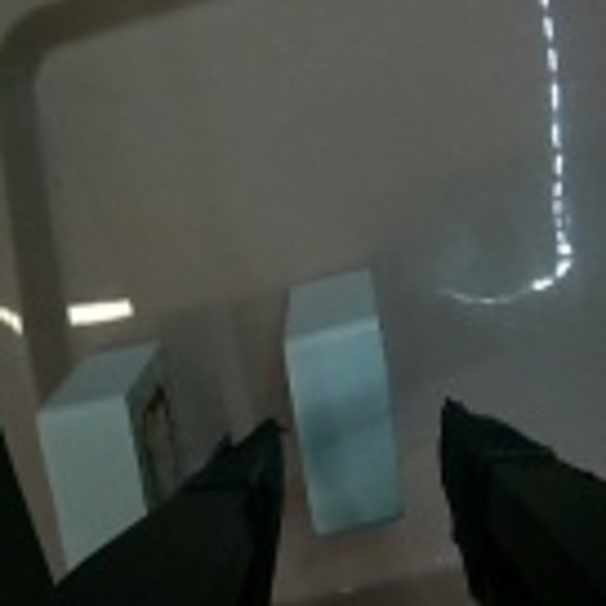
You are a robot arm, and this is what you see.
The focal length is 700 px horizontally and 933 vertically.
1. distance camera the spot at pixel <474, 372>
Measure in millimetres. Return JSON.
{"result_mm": 175}
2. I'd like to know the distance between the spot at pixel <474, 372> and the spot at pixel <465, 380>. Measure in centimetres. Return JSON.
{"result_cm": 0.3}
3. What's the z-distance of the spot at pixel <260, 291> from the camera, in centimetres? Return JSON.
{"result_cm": 17.3}
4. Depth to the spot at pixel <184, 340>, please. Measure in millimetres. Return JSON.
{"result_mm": 175}
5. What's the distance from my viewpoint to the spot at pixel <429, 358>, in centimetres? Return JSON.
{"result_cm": 17.5}
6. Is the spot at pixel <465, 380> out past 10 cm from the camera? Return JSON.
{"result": true}
